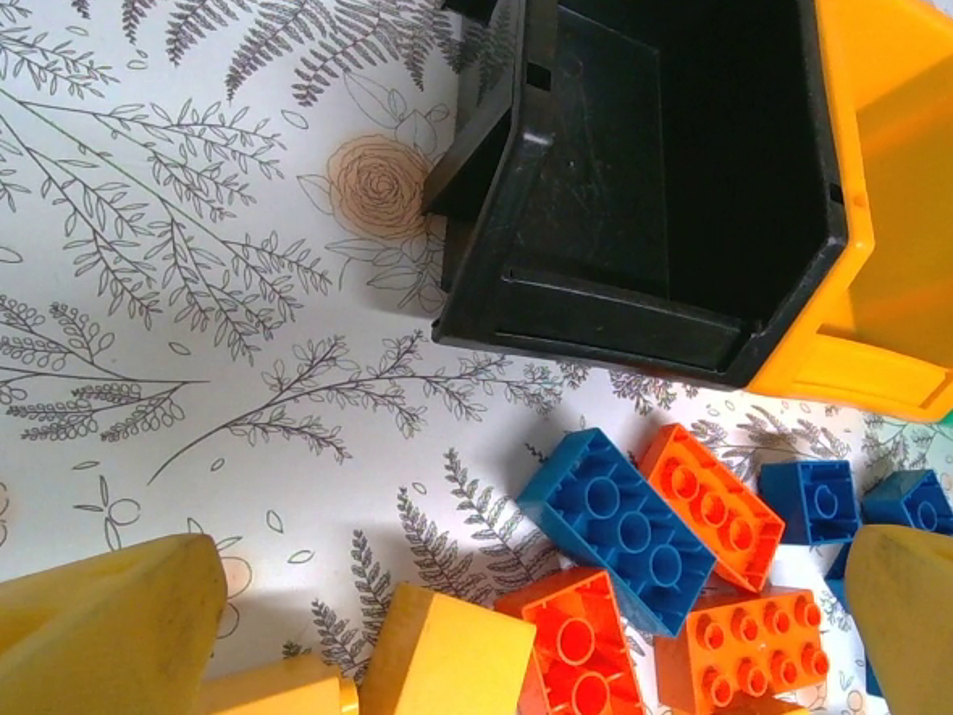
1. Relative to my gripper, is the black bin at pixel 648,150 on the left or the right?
right
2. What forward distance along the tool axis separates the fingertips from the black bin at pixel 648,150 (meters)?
0.217 m
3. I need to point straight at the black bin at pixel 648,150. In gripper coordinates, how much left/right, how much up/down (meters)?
0.054 m right, 0.021 m up
